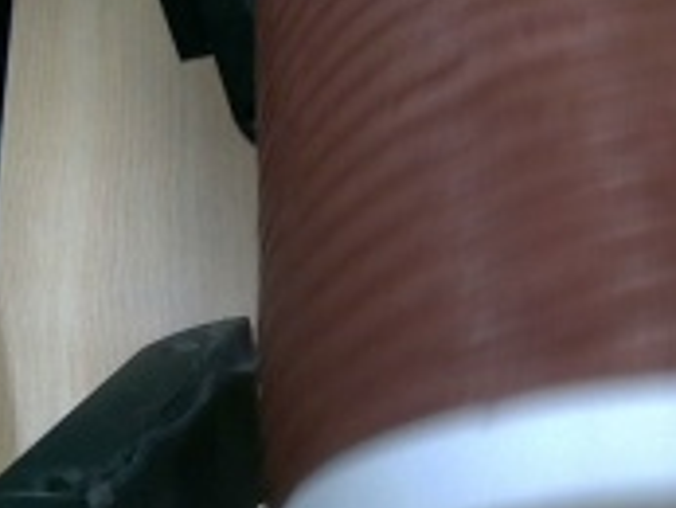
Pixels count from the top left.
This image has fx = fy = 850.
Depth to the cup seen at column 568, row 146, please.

6 centimeters or so.

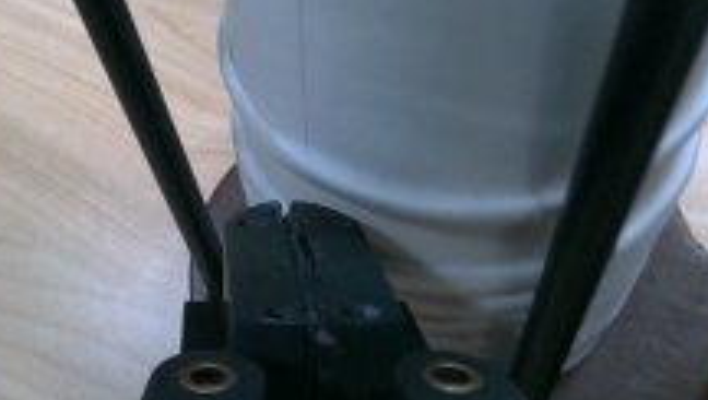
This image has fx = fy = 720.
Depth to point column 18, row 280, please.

18 centimeters or so.

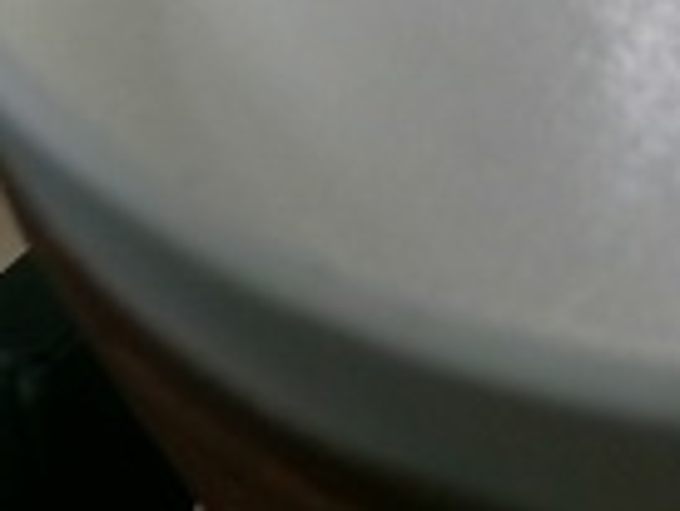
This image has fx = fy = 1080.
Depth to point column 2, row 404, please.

7 centimeters or so.

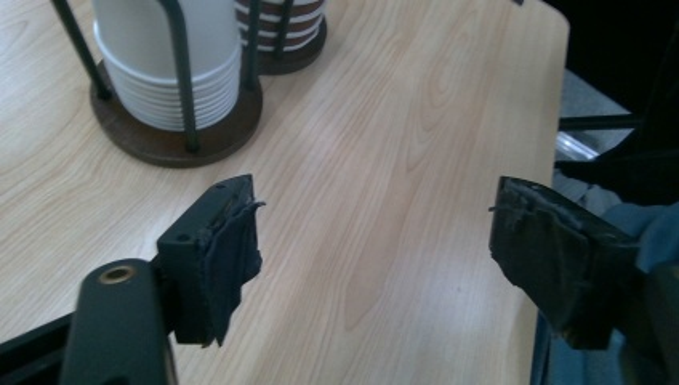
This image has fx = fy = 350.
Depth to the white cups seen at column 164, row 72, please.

18 centimeters or so.

